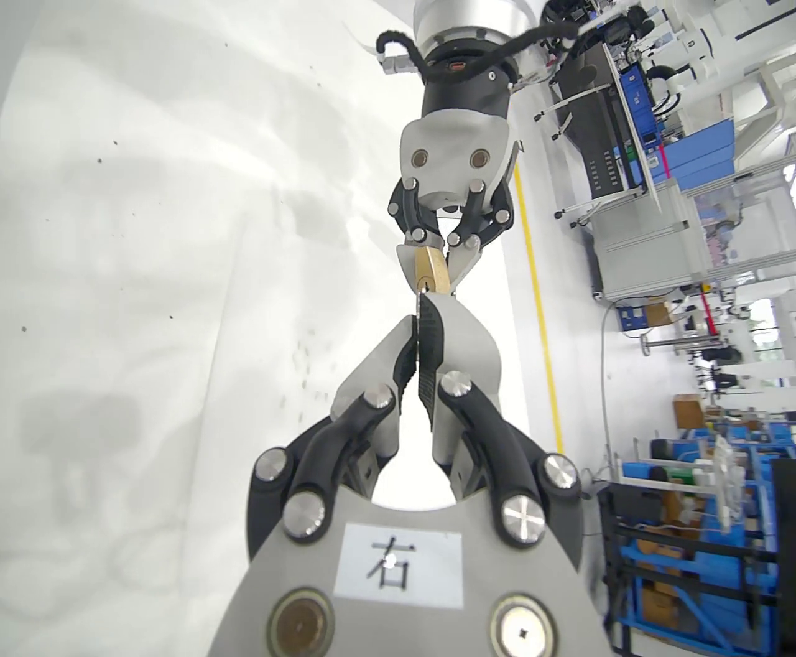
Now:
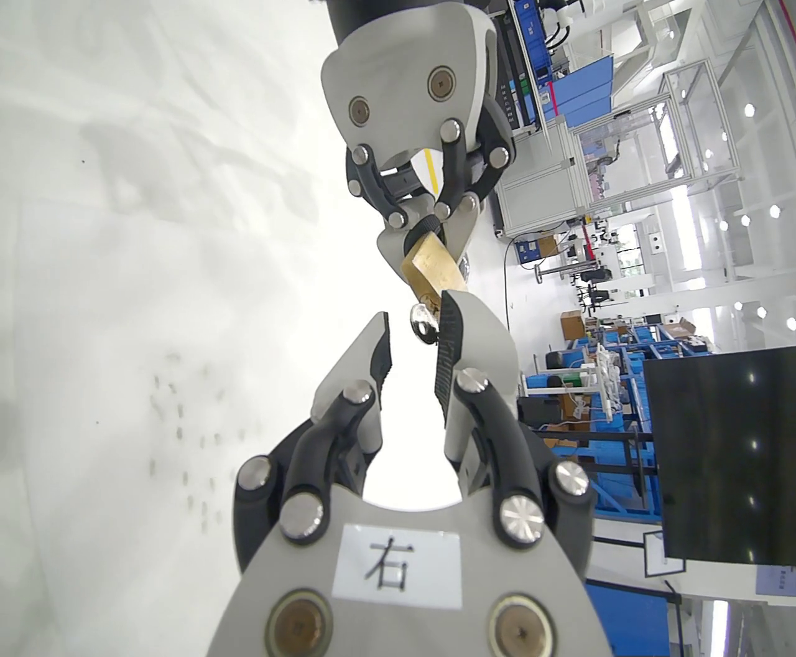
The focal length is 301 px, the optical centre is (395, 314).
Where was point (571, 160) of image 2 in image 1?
[684, 223]
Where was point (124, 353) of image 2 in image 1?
[284, 322]
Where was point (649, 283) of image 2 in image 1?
[791, 371]
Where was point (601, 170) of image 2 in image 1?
[724, 236]
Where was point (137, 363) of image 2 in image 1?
[290, 330]
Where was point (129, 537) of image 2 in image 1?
[258, 447]
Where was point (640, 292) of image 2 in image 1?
[780, 382]
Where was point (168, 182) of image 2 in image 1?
[325, 220]
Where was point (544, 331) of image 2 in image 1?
[650, 413]
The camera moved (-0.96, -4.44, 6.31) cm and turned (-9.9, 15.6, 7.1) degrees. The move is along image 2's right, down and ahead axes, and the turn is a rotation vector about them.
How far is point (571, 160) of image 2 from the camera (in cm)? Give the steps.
Same point in image 1: (684, 223)
Lens distortion: too large to triangulate
Estimated depth ≈ 277.9 cm
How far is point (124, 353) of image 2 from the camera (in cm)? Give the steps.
Same point in image 1: (284, 322)
Lens distortion: too large to triangulate
Estimated depth ≈ 17.4 cm
